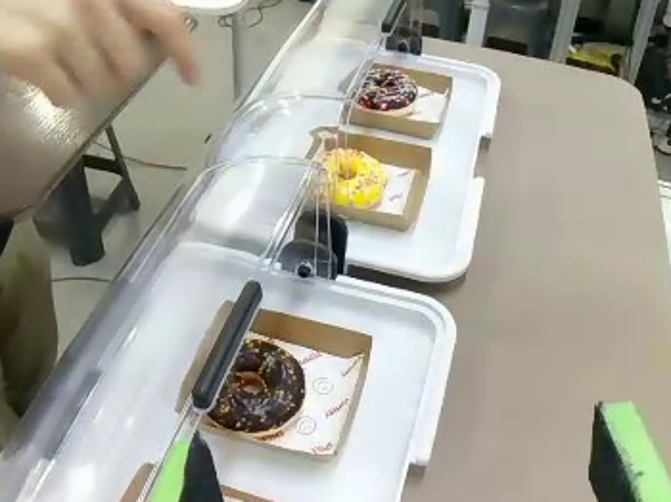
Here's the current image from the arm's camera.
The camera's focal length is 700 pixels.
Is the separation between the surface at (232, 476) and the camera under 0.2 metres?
no
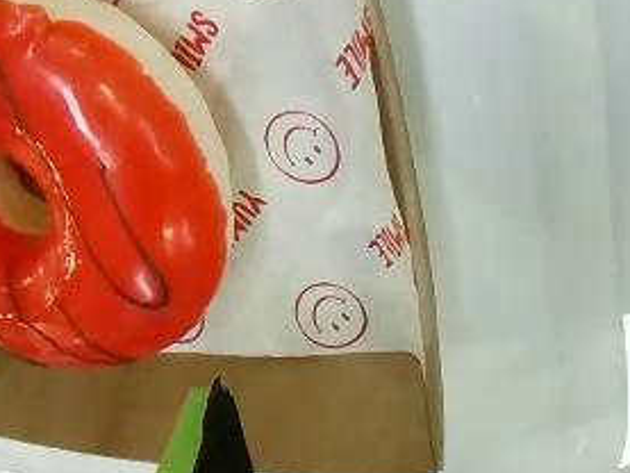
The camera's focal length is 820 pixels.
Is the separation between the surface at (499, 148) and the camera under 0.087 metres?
no
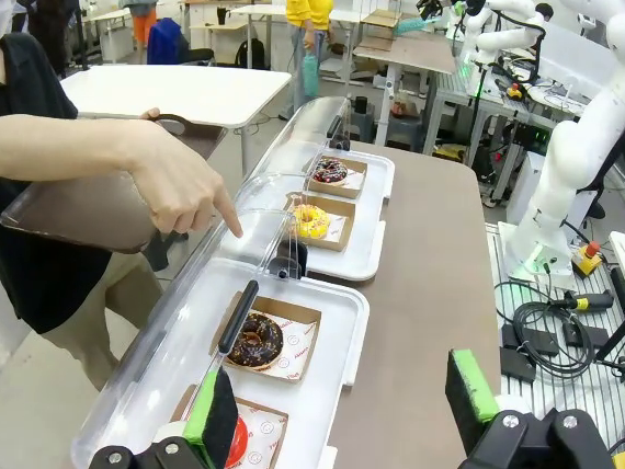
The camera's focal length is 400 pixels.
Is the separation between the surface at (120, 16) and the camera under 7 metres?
yes
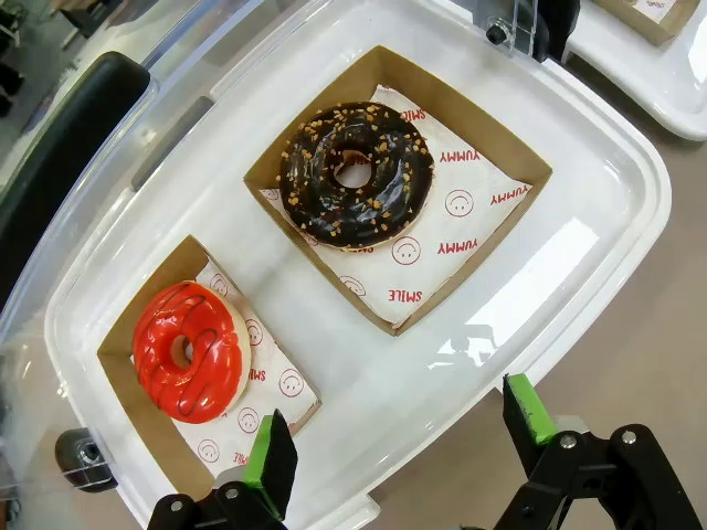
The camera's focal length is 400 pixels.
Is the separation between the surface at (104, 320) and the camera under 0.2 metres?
no
